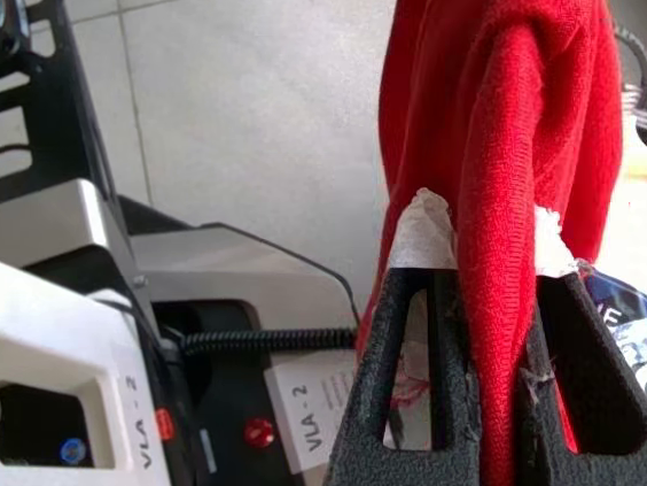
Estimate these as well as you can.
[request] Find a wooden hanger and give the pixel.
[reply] wooden hanger not visible
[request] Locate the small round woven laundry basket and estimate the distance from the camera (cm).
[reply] can't see any small round woven laundry basket
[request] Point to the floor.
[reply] (x=225, y=75)
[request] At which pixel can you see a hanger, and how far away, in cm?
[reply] no hanger visible
